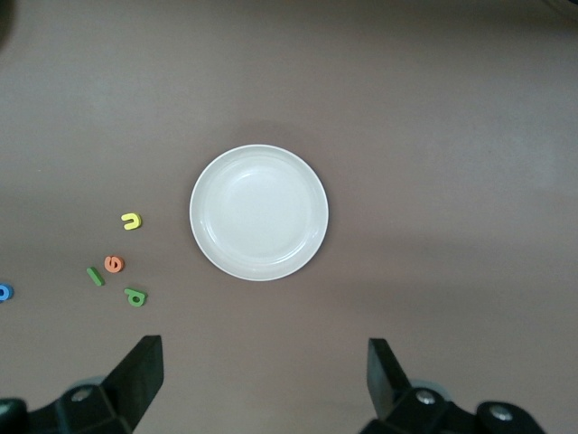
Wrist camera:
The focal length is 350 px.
Depth of the beige plate located at 259,213 from the viewer?
Approximately 52.2 centimetres.

What depth would a depth sensor at the camera report for the spot at 90,350?
Approximately 56.3 centimetres.

Is the spot at 426,391 farther from the camera than the spot at 42,33, or is it the other way around?
The spot at 42,33.

The spot at 90,193 is how far from the camera?
Approximately 52.2 centimetres.

